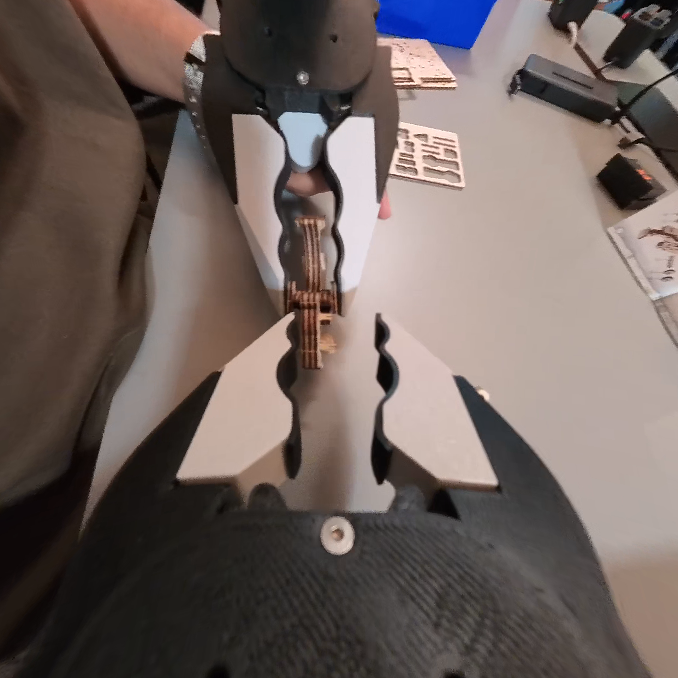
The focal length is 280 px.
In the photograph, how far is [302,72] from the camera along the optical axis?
0.134 m

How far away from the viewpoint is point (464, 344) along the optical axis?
0.220 meters

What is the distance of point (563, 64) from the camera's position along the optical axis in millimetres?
448

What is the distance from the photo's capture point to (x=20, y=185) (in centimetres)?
14.4

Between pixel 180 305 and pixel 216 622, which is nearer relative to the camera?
pixel 216 622

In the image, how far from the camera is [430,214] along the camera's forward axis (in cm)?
27.2

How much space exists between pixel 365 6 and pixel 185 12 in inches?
7.54

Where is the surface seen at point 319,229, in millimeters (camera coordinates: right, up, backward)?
(-11, 61, -159)

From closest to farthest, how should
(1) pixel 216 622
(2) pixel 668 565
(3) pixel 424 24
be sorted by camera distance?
(1) pixel 216 622
(2) pixel 668 565
(3) pixel 424 24

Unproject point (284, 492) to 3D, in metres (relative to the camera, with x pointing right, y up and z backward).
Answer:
(-0.032, -0.088, -0.163)

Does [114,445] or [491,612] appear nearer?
[491,612]

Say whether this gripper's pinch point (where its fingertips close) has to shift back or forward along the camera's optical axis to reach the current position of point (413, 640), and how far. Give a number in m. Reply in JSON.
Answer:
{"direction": "back", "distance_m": 0.113}

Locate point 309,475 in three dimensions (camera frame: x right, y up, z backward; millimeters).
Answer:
(-18, -81, -168)

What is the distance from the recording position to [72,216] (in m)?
0.159

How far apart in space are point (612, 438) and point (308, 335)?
0.758 feet

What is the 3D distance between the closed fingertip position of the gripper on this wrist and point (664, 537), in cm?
25.2

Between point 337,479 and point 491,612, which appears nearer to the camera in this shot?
point 491,612

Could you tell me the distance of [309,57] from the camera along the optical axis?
133mm

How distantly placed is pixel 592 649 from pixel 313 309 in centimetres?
13.4

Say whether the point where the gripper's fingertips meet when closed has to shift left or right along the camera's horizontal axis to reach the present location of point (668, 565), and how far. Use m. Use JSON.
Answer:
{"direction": "right", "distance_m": 0.202}

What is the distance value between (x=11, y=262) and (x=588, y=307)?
0.396 meters

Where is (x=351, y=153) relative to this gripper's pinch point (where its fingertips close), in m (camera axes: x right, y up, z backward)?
(0.007, 0.081, 0.007)

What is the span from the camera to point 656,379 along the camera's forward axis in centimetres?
22.9

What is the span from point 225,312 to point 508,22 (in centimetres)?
69.8

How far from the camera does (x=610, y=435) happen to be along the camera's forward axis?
204mm

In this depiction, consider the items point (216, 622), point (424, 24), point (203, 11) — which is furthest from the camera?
point (424, 24)

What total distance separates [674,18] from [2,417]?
0.889m
